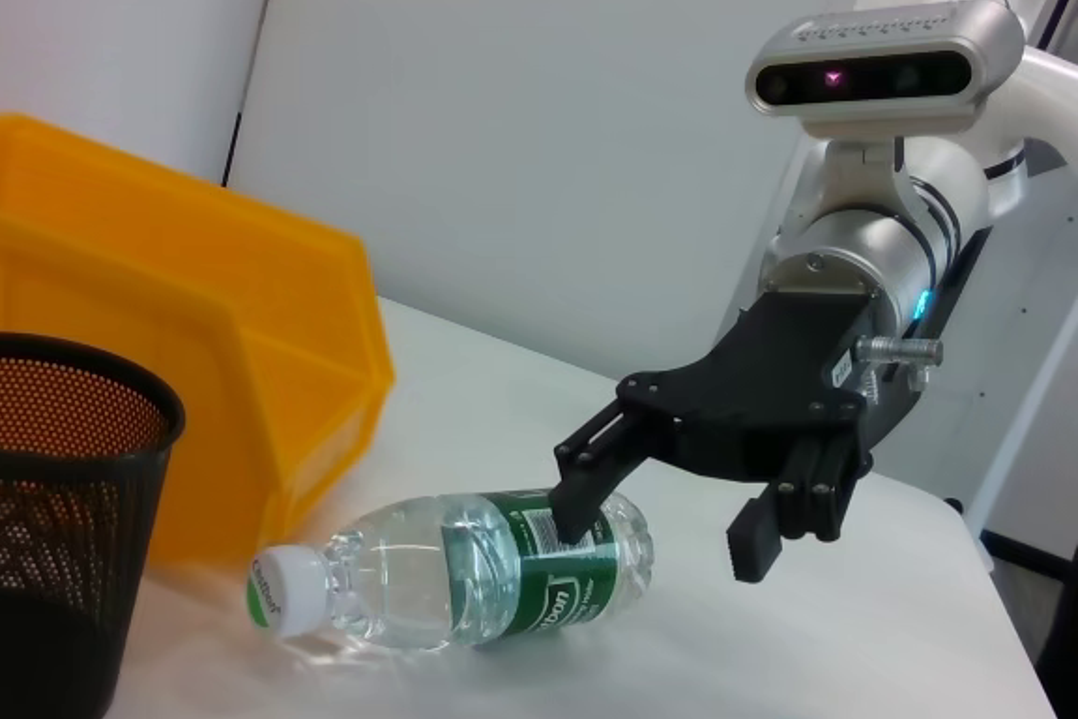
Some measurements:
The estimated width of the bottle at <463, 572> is 5.8 centimeters.
